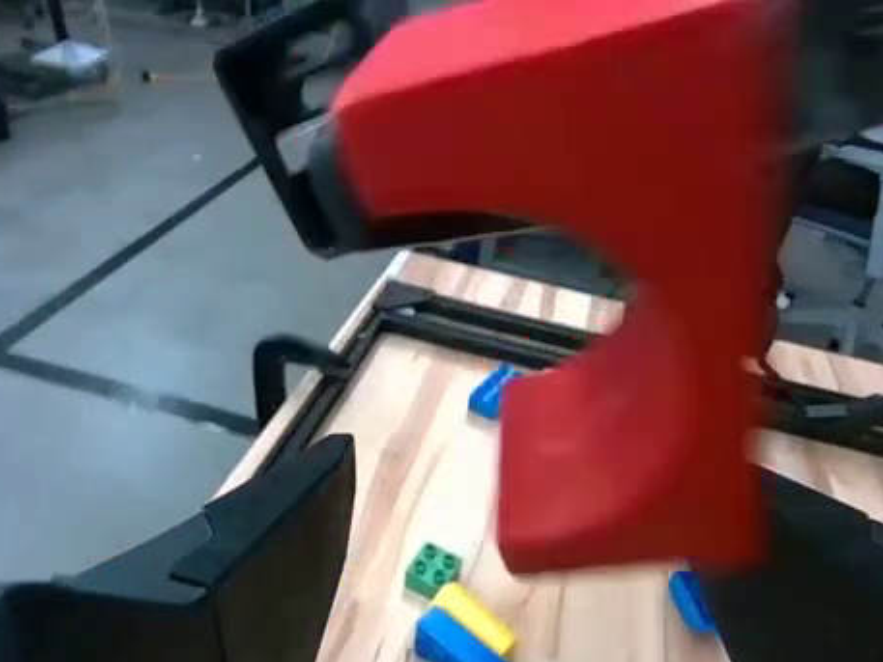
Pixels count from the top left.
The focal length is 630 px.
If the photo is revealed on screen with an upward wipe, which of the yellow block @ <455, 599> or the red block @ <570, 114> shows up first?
the yellow block
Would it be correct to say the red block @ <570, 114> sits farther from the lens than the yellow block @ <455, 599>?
no
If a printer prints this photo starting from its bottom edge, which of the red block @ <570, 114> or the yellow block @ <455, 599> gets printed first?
the yellow block
